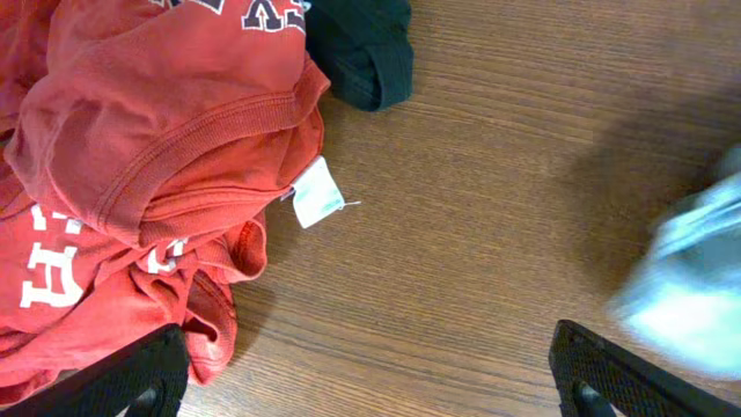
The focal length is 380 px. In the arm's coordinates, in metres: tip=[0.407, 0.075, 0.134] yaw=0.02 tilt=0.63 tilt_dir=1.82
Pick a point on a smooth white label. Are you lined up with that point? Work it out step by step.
Smooth white label: pixel (315, 192)
Spot straight below the gripper: (406, 299)
Error right in the image ≈ -0.059 m
Error up in the image ≈ 0.067 m
Image right, in the arm's axes = (cos(yaw), sin(yaw)) = (cos(0.02), sin(0.02)) = (1.000, 0.020)
Image up, in the arm's axes = (-sin(yaw), cos(yaw)) = (-0.020, 1.000)
Move = error right · image right + error up · image up = -0.059 · (1.000, 0.020) + 0.067 · (-0.020, 1.000) = (-0.060, 0.066) m
New position = tip + move = (0.407, 0.075) + (-0.060, 0.066) = (0.347, 0.141) m
Distance to move = √((-0.060)² + 0.066²) = 0.089 m
Lined up (within 0.02 m)? 0.089 ≥ 0.02, so no
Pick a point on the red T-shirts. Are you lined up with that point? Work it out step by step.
Red T-shirts: pixel (152, 127)
Spot straight below the gripper: (406, 299)
Error right in the image ≈ -0.123 m
Error up in the image ≈ 0.088 m
Image right, in the arm's axes = (cos(yaw), sin(yaw)) = (cos(0.02), sin(0.02)) = (1.000, 0.020)
Image up, in the arm's axes = (-sin(yaw), cos(yaw)) = (-0.020, 1.000)
Move = error right · image right + error up · image up = -0.123 · (1.000, 0.020) + 0.088 · (-0.020, 1.000) = (-0.125, 0.086) m
New position = tip + move = (0.407, 0.075) + (-0.125, 0.086) = (0.282, 0.161) m
Distance to move = √((-0.125)² + 0.086²) = 0.152 m
Lined up (within 0.02 m)? 0.152 ≥ 0.02, so no
